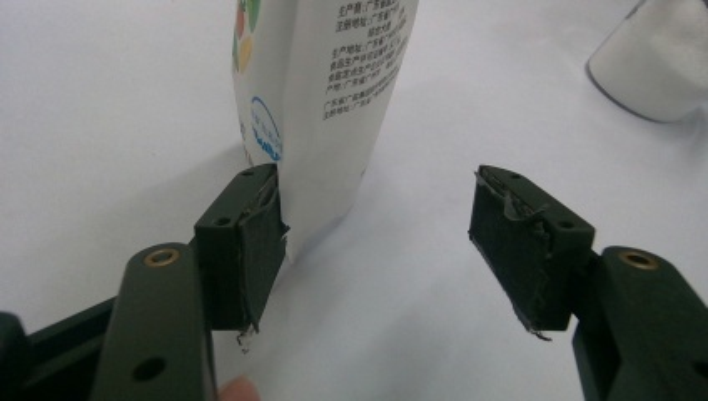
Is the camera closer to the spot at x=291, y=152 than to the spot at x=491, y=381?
Yes

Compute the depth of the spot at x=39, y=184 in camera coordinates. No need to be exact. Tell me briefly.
The camera is 12 cm from the spot at x=39, y=184.

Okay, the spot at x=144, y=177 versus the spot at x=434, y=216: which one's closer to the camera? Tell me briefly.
The spot at x=144, y=177 is in front.

